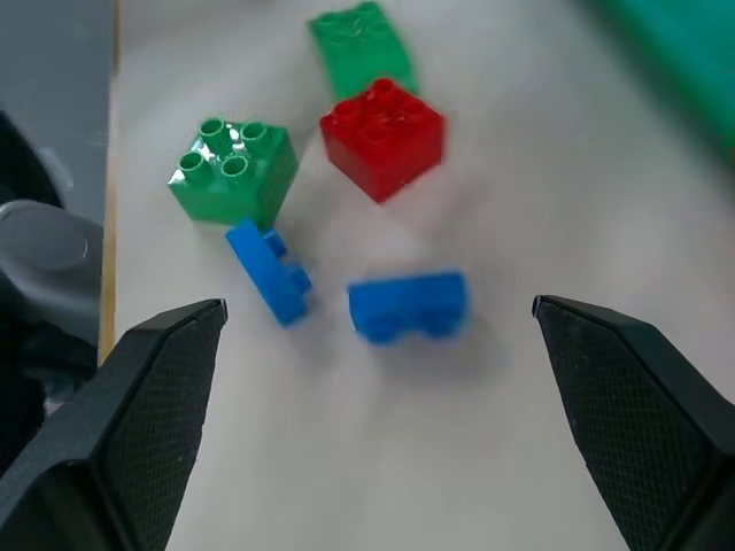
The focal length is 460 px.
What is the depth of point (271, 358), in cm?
14.4
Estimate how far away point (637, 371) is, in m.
0.068
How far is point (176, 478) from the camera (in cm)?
7.3
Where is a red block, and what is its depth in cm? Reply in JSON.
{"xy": [384, 137], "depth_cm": 15.0}
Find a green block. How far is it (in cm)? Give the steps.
Location: (236, 172)
Opposite edges: (179, 164), (292, 180)
Size in the image = √((292 - 179)² + (180 - 164)²) = 114 px
Physical size ≈ 4.2 cm
Distance from the camera = focal length · physical size / size in the image = 460 · 4.2 / 114 = 16.9 cm
